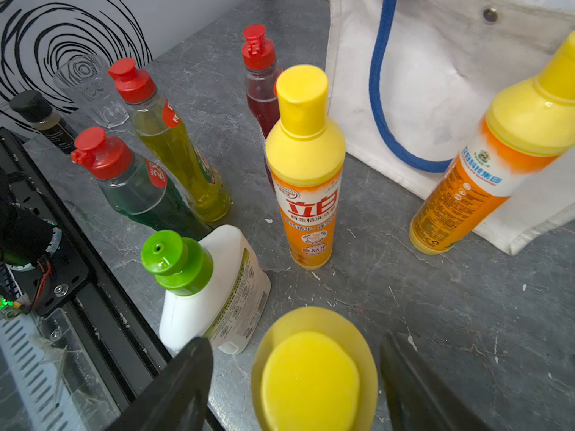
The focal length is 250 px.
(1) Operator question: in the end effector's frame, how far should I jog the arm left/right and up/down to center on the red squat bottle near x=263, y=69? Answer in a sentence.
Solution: In the end effector's frame, pointing the fingers straight at the red squat bottle near x=263, y=69 calls for a shift of 3.2 cm left and 8.5 cm up.
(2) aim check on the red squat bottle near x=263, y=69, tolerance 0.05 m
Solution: No.
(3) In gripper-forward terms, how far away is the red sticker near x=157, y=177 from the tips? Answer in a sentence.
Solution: The remaining forward travel before the fingers are even with the red sticker near x=157, y=177 is 13.6 cm.
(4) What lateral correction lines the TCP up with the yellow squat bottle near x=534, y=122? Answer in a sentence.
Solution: Lining my fingers up with the yellow squat bottle near x=534, y=122 takes a sideways move of 14.4 cm right.
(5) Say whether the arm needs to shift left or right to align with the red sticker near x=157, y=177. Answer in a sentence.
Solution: To bring the tool in line with the red sticker near x=157, y=177, nudge it left.
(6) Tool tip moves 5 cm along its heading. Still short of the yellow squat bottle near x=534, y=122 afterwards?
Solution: Yes.
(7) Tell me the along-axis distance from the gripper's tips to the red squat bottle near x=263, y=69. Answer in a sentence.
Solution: Measured along the approach axis, the fingertips are short of the red squat bottle near x=263, y=69 by 20.0 cm.
